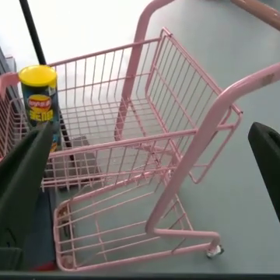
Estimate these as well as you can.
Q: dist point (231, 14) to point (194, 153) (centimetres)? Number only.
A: 277.6
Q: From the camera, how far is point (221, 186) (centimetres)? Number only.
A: 127.1
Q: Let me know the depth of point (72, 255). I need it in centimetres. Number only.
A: 92.3
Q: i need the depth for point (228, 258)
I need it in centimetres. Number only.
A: 106.2
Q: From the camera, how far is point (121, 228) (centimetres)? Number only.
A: 105.1
